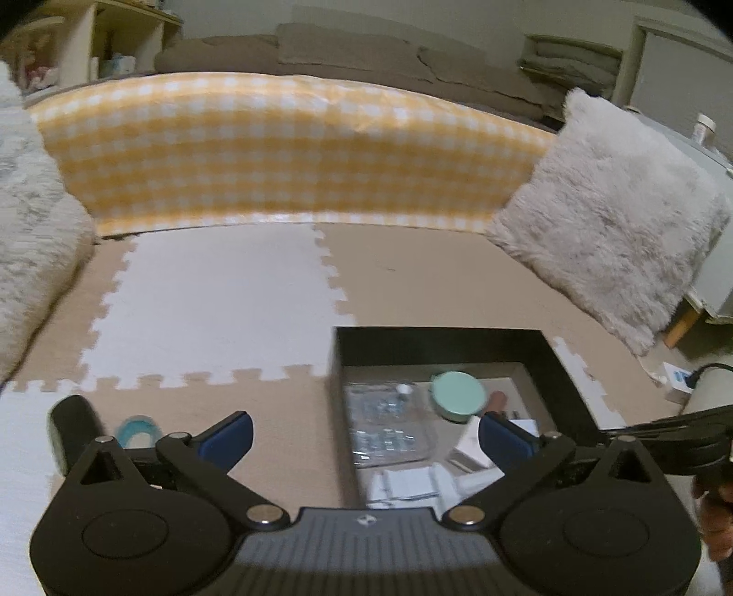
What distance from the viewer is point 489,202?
55.9 cm

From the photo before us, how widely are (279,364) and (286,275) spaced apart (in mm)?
141

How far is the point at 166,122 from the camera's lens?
1.033 feet

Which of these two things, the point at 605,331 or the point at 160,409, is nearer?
the point at 160,409

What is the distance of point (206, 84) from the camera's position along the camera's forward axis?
310 millimetres

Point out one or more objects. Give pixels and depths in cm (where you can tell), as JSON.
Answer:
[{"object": "furry cushion", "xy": [609, 219], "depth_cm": 39.7}, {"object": "yellow checked panel", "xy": [293, 151], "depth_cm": 40.5}, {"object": "black cylinder", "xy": [73, 429]}, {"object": "teal ring", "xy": [138, 429]}, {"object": "foam mat", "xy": [220, 297], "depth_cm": 35.5}]

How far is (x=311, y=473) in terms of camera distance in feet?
0.769

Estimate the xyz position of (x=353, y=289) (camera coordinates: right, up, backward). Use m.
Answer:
(-0.014, 0.053, -0.403)

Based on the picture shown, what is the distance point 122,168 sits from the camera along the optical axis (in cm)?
34.4

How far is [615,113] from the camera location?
0.373 meters

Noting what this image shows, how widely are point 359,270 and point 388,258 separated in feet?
0.182

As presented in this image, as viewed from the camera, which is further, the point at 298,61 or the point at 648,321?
the point at 298,61

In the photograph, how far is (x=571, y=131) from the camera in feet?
1.420

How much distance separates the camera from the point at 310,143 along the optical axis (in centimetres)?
40.0

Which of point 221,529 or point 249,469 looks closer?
point 221,529

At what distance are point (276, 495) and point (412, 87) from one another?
1.636 m

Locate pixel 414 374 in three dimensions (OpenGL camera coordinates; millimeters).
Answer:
(44, -36, -301)

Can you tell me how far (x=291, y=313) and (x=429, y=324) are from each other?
0.499 feet
